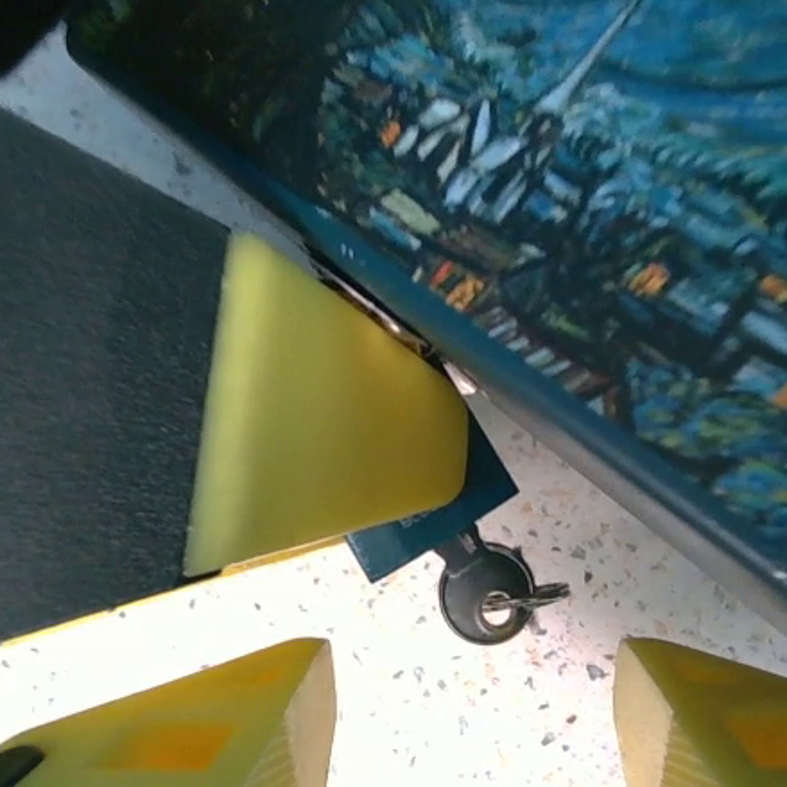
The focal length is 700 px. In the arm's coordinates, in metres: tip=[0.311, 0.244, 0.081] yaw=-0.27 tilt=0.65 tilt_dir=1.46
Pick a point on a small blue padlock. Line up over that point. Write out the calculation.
Small blue padlock: pixel (427, 518)
Where the gripper would land: (510, 616)
Error right in the image ~ -0.006 m
Error up in the image ~ 0.020 m
Image right, in the arm's axes = (cos(yaw), sin(yaw)) = (cos(-0.27), sin(-0.27)) = (0.964, -0.267)
Image up, in the arm's axes = (-sin(yaw), cos(yaw)) = (0.267, 0.964)
Move = error right * image right + error up * image up = -0.006 * (0.964, -0.267) + 0.020 * (0.267, 0.964) = (0.000, 0.021) m
New position = tip + move = (0.311, 0.244) + (0.000, 0.021) = (0.311, 0.265) m
Distance to move = sqrt(0.000**2 + 0.021**2) = 0.021 m
Lined up before moving (within 0.02 m)? 0.021 >= 0.02, so no
